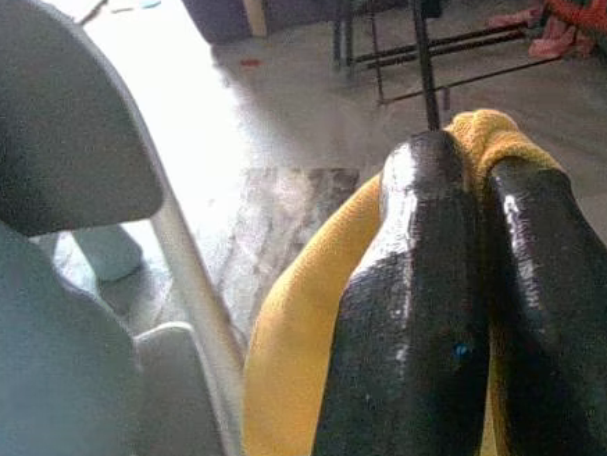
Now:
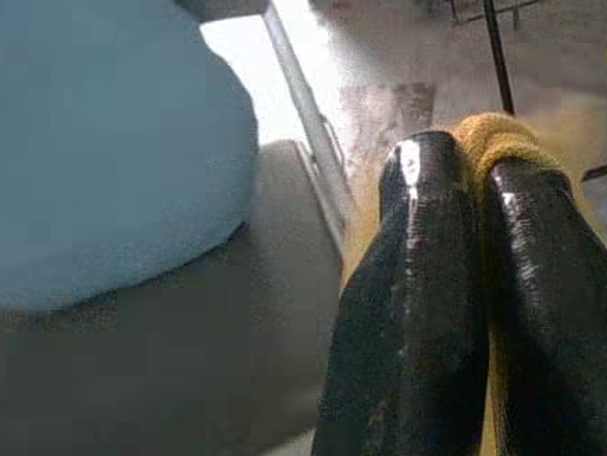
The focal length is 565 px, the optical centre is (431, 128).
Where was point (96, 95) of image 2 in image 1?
out of view
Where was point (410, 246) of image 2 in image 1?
on the gripper
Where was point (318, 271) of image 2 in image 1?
out of view
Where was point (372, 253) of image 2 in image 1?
on the gripper
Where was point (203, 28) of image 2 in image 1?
[60, 245]
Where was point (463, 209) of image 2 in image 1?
on the gripper
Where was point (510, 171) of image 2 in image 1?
on the gripper
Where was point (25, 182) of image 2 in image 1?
out of view
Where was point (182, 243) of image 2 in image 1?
out of view
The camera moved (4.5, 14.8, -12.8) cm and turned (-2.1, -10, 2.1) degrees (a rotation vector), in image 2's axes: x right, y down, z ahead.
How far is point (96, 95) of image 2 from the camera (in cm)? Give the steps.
Match in image 1: out of view, so can't triangulate
Depth by eye ~ 41.6 cm
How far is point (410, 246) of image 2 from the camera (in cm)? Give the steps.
Match in image 1: it moves with the camera, so can't triangulate
Depth by eye ~ 6.4 cm
